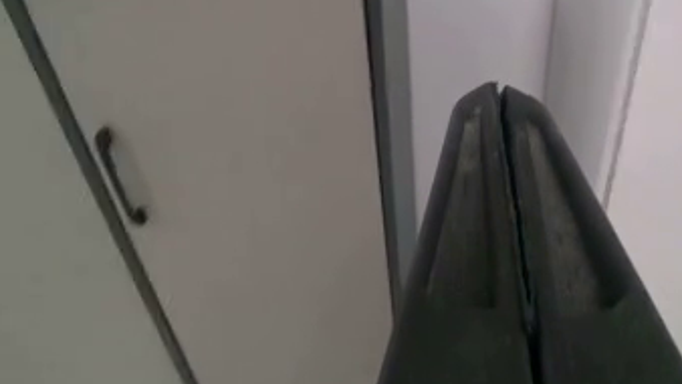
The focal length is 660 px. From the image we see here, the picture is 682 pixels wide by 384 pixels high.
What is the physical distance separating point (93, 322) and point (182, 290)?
111 mm

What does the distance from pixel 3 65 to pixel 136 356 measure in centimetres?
35.0

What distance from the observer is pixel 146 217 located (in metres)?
0.58

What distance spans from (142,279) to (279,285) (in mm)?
120

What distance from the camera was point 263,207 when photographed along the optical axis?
553 mm

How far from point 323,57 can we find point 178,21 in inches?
3.68

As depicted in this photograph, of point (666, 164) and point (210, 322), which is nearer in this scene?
point (666, 164)

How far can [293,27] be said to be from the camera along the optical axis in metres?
0.43

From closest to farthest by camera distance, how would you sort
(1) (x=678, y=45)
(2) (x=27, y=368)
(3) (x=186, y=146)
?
1. (1) (x=678, y=45)
2. (3) (x=186, y=146)
3. (2) (x=27, y=368)

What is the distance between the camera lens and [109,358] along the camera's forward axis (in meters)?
0.74

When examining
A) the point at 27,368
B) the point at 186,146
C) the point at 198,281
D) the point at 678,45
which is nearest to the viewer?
the point at 678,45

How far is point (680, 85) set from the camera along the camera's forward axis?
0.42 meters

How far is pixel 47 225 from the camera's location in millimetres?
604

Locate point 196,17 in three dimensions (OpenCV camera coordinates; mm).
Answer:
(-90, -111, 439)

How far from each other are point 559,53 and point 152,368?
1.713 ft

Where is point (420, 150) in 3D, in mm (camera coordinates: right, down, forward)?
(97, -51, 824)

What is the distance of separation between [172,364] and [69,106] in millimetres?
333

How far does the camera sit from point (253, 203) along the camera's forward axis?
551 millimetres

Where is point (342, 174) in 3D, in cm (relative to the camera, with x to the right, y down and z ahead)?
(0.1, -1.4, 51.7)

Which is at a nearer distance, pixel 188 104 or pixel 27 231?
pixel 188 104

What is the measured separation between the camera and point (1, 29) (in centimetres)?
46.9

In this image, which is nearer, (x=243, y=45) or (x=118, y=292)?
(x=243, y=45)

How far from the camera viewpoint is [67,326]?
71.0 cm
